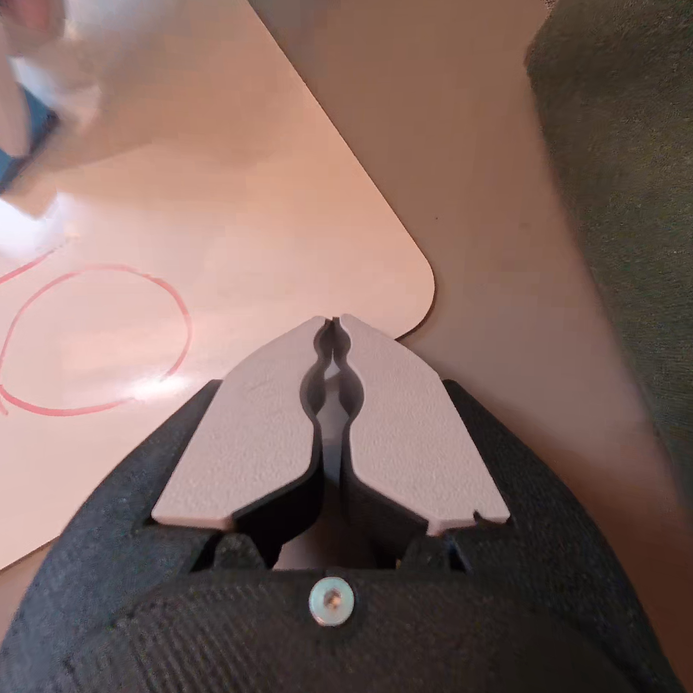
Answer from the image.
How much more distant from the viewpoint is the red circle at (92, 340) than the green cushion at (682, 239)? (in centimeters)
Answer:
Close to 3.8 centimetres.
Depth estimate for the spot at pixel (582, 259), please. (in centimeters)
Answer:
It's roughly 14.9 centimetres from the lens.
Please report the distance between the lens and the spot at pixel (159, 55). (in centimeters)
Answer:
18.1 centimetres.
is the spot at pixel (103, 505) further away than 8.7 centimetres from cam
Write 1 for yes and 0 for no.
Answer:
0
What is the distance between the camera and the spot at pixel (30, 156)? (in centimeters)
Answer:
Roughly 17.4 centimetres.
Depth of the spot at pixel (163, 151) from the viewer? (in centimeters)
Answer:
It's about 17.0 centimetres away.
